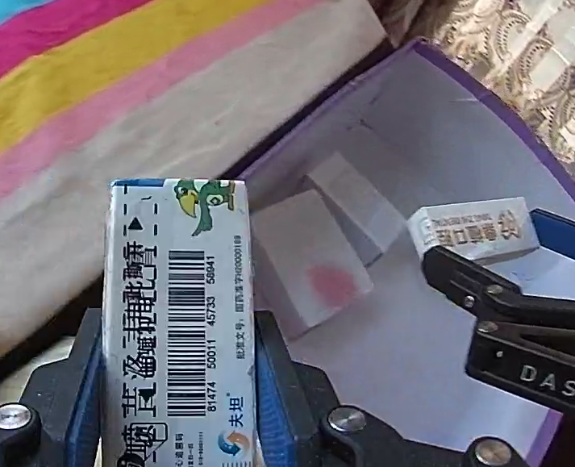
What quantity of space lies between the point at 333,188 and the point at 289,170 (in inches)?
1.46

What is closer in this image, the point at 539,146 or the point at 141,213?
the point at 141,213

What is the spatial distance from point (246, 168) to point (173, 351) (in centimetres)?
16.6

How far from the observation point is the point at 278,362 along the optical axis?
0.10 m

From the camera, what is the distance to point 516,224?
0.25 metres

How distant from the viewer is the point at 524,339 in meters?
0.15

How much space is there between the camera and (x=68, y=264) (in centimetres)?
20.3

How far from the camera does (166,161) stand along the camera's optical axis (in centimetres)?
24.7

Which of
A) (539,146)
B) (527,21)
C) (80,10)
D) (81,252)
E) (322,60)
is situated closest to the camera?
(81,252)

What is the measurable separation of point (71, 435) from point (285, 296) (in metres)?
0.25

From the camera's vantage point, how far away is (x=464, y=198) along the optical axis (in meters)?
0.46

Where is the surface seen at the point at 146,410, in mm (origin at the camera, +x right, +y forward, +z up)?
(-27, 95, -37)

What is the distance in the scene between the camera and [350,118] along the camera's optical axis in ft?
1.34

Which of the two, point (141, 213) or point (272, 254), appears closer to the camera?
point (141, 213)

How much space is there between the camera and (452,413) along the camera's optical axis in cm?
37.0

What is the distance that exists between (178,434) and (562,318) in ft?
0.45

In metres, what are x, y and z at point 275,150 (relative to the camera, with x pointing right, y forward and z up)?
(-0.006, 0.268, 0.045)

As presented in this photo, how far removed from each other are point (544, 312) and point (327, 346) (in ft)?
0.67

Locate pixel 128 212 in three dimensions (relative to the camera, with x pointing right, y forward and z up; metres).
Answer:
(-0.035, 0.106, 0.004)

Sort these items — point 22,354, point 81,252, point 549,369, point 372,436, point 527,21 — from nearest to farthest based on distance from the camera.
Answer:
point 372,436, point 549,369, point 22,354, point 81,252, point 527,21

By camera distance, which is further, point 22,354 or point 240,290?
point 22,354

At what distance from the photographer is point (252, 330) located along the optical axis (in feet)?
0.35

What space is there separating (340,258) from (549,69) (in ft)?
2.94
